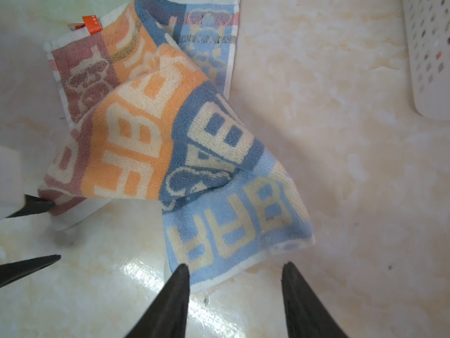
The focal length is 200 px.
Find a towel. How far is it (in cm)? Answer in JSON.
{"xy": [160, 141], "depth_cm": 15.1}
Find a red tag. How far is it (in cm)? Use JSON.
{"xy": [92, 23], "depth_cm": 24.4}
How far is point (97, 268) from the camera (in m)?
0.184
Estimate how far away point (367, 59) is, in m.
0.206
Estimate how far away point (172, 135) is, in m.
0.147
